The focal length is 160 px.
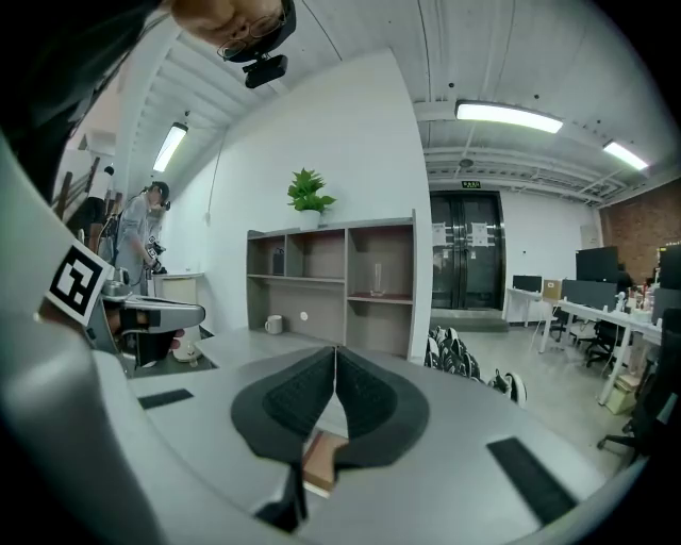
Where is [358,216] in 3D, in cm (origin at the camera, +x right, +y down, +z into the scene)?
(7.9, -24.2, 71.4)

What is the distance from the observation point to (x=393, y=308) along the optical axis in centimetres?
66.2

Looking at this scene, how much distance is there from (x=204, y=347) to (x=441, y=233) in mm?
3657

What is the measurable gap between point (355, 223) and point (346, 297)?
344 mm

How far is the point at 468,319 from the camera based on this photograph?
2498mm

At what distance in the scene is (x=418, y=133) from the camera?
0.589m

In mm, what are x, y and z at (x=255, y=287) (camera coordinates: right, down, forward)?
(-508, 112, 890)

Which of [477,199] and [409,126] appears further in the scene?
[477,199]

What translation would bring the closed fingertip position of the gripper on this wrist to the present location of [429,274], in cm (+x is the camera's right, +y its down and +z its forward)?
(36.8, -3.3, 49.8)

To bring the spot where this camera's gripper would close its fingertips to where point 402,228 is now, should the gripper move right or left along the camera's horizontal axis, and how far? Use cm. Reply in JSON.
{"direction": "right", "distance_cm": 23.9}

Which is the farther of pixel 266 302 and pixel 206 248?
pixel 206 248

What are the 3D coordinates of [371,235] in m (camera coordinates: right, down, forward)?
(0.138, -0.149, 0.695)

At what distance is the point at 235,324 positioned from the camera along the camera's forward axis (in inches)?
44.14

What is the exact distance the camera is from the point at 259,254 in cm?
89.9

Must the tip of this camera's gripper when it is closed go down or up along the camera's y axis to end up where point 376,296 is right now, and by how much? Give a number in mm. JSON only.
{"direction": "down", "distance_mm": 53}

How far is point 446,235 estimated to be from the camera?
2816 mm

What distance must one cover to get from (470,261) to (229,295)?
3777 mm

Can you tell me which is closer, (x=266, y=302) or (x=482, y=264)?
(x=266, y=302)

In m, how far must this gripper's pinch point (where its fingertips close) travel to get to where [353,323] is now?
0.608

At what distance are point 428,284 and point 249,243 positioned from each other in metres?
0.937

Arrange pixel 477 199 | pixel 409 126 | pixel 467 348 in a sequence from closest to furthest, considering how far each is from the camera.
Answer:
pixel 409 126 → pixel 467 348 → pixel 477 199

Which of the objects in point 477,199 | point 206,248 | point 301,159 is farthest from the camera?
point 477,199

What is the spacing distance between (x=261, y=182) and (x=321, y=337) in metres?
1.084

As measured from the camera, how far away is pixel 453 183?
7.776 ft

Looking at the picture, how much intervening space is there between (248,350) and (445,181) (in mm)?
3468

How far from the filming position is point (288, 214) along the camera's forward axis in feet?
2.842

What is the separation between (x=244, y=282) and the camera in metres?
1.045
